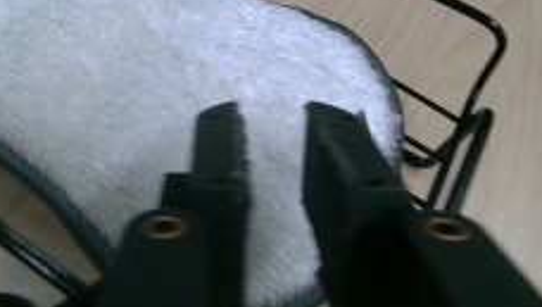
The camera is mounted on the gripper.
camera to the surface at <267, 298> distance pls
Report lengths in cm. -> 10 cm from the camera.
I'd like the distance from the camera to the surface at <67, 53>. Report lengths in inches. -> Approximately 5 in.
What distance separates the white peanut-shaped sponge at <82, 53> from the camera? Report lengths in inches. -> That's 5 in.
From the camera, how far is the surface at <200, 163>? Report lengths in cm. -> Around 8 cm.
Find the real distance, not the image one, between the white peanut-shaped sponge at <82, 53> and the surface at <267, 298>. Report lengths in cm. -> About 8 cm apart.
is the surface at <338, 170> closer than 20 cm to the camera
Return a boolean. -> true
